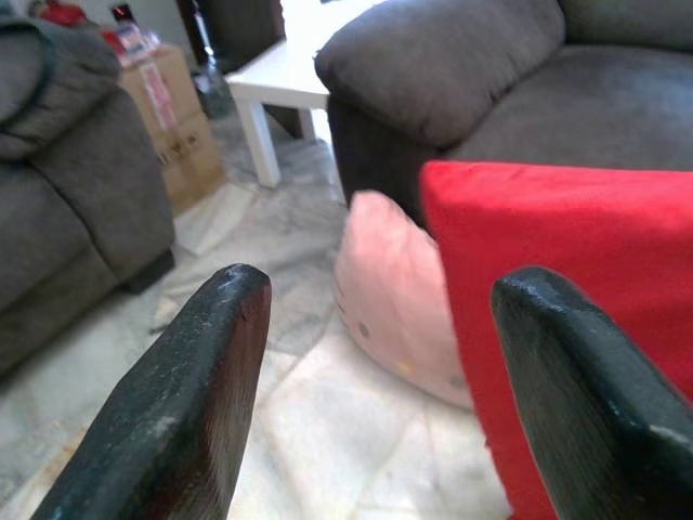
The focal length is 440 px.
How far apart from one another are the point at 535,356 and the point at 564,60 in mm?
930

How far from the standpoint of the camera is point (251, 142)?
1.234 m

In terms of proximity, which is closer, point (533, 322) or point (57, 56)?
point (533, 322)

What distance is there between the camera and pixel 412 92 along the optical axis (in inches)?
24.43

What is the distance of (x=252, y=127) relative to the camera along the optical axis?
1189 mm

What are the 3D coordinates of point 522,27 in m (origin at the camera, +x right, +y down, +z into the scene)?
(0.314, -0.413, 0.787)

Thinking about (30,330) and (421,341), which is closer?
(421,341)

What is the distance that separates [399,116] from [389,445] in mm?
556

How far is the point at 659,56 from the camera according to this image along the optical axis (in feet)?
2.667

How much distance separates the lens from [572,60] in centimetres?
82.8

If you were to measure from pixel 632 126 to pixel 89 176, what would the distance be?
93.5cm

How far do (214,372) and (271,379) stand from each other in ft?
2.848

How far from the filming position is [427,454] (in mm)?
762

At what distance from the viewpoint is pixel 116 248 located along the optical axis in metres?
0.941

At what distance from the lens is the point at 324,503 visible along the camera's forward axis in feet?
2.372

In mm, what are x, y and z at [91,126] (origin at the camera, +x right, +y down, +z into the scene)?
(-486, -249, 831)

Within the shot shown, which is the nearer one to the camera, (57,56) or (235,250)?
(57,56)

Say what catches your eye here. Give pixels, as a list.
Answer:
- red pillow (574, 222)
